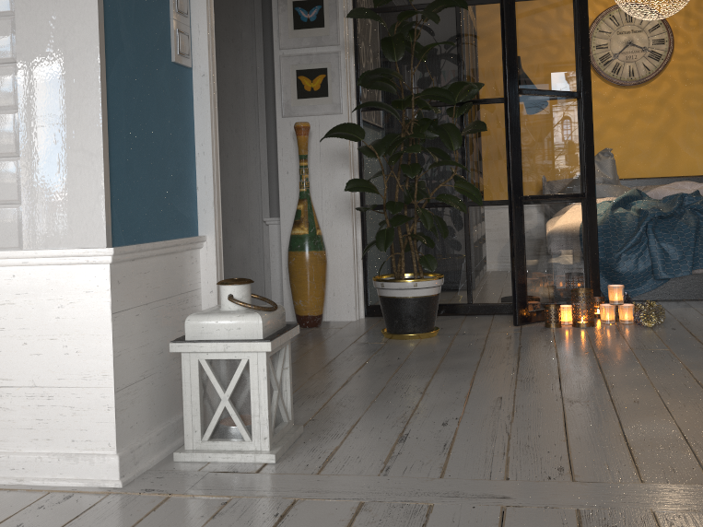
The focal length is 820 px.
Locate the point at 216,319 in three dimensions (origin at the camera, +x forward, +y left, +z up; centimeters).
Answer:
(226, 37, -15)

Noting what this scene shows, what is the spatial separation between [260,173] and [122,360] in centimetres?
307

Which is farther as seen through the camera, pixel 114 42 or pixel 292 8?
pixel 292 8

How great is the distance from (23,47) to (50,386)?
0.86 meters

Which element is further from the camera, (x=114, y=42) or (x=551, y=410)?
(x=551, y=410)

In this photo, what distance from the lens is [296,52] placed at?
461cm

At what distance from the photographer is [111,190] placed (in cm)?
208

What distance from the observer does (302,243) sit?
439 cm

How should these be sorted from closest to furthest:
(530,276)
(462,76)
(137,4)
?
(137,4) → (530,276) → (462,76)

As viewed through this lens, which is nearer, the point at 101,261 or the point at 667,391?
the point at 101,261

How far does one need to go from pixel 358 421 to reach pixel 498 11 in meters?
2.82

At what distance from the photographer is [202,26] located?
2556 mm

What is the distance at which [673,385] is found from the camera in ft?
9.36

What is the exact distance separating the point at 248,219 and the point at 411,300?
1597 millimetres

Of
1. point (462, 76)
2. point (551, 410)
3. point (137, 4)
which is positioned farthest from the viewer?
point (462, 76)

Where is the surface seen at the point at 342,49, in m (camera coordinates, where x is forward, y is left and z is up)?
(4.55, 0.05, 1.22)

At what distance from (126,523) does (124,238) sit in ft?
2.31

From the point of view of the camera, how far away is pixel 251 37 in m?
5.04

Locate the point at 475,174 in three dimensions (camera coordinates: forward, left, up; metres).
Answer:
(4.60, -0.71, 0.51)

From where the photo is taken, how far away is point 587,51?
173 inches

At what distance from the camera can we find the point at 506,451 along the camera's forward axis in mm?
2225

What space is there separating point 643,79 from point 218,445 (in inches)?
226

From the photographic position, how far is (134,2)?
2204 millimetres
